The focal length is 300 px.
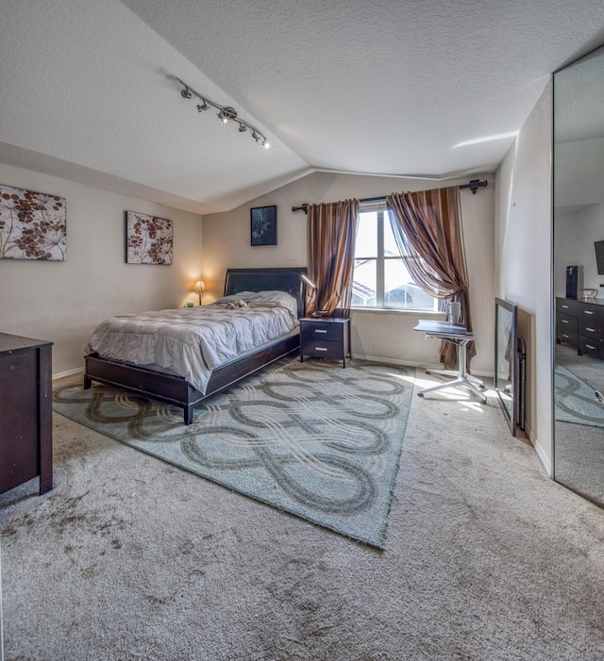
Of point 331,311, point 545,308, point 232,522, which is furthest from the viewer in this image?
point 331,311

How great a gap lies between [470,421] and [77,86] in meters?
3.97

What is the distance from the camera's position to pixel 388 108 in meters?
2.27

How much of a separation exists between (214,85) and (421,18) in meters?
1.66

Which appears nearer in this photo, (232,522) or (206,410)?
(232,522)

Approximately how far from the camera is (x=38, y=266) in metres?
3.41

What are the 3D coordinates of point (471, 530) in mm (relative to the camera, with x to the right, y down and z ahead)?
(787, 929, 1411)

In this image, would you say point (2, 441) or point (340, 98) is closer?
point (2, 441)

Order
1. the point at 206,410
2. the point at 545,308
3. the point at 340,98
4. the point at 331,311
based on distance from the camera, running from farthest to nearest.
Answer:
the point at 331,311, the point at 206,410, the point at 340,98, the point at 545,308

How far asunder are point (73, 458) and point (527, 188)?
367cm

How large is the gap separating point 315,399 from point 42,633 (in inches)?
86.9

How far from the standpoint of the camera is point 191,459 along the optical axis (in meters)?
1.98

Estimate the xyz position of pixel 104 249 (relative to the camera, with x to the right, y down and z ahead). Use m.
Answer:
(-2.61, -1.07, 4.01)

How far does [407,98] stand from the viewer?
6.89 feet

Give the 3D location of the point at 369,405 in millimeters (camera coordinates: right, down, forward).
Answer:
(622, 696, 2801)

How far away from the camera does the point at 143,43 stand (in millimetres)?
2012

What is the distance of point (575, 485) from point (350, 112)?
291cm

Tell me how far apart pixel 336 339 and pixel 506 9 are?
303 cm

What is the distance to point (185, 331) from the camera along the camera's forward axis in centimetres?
254

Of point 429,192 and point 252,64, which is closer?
point 252,64

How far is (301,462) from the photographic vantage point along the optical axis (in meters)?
1.95

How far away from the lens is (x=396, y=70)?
1.82 metres

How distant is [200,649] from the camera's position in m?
0.97
